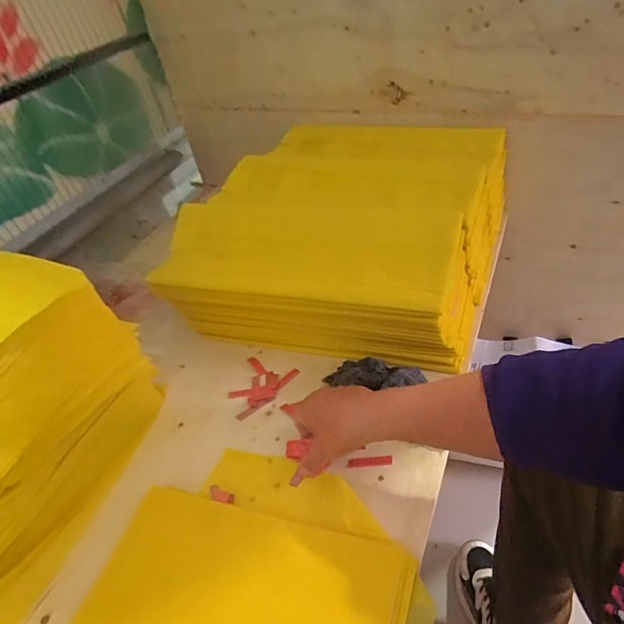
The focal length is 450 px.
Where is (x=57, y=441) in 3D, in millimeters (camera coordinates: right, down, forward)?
(-238, 129, 467)

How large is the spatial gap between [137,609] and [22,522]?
0.15m

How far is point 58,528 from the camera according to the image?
0.48m

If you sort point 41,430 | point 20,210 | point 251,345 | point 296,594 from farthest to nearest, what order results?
1. point 20,210
2. point 251,345
3. point 41,430
4. point 296,594

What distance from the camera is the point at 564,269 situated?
2.698 feet

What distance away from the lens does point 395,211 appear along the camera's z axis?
56.2cm

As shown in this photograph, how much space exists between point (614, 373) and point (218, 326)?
483mm

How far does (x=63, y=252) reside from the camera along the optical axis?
89.9 centimetres

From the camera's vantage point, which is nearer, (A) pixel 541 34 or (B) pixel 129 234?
(A) pixel 541 34

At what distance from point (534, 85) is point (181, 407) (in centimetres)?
67.7

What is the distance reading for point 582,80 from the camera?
0.65m

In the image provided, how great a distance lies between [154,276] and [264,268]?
0.461ft

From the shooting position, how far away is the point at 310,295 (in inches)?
20.18

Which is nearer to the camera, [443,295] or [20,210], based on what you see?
[443,295]

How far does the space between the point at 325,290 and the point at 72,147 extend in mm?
531

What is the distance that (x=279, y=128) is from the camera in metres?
0.94

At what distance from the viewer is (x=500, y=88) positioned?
2.317ft

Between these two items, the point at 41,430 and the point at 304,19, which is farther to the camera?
the point at 304,19

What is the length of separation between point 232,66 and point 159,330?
0.51 m

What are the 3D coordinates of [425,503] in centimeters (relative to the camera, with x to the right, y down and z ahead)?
(11.2, 19.0, 41.2)

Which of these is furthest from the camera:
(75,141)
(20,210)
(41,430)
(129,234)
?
(129,234)

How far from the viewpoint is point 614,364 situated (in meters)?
0.28

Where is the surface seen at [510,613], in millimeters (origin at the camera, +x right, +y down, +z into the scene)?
(265, 404, 522)
